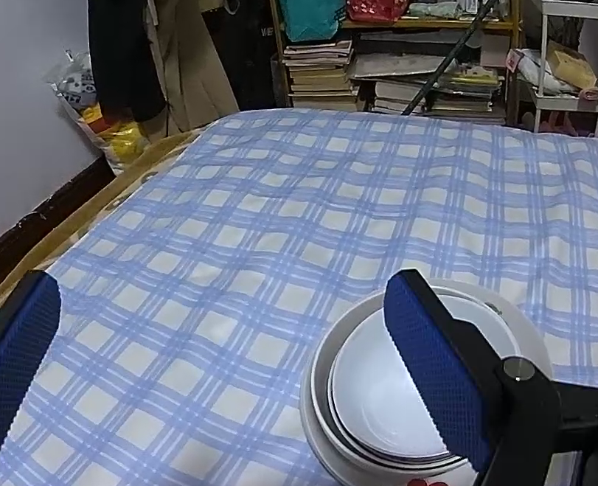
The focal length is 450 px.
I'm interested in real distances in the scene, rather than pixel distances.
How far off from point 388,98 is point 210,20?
56.4cm

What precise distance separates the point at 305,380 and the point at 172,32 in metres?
1.092

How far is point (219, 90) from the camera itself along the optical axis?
1.247 metres

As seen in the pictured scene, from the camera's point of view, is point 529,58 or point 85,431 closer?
point 85,431

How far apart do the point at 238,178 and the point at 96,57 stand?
800mm

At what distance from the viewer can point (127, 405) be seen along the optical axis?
337 mm

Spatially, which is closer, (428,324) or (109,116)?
(428,324)

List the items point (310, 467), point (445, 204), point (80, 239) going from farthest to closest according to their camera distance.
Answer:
1. point (80, 239)
2. point (445, 204)
3. point (310, 467)

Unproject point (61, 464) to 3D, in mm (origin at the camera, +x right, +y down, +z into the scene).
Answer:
(-170, 183, 289)

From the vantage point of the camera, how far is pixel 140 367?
14.50 inches

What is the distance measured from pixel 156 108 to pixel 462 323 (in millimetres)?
1263

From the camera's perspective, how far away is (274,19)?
3.841 ft

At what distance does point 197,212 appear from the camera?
53.6cm

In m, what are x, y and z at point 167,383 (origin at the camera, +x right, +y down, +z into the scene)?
(-0.103, 0.119, 0.355)

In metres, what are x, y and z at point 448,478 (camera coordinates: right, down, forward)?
(0.106, 0.165, 0.271)

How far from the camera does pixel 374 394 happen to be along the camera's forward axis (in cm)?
26.5

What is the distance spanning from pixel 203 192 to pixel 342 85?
809mm

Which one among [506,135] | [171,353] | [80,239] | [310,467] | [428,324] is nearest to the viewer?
[428,324]

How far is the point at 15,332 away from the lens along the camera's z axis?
0.077 metres

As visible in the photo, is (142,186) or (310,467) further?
(142,186)

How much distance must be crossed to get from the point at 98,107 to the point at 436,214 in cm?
104.5

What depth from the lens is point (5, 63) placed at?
0.988 metres

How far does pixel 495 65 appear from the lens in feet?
3.768
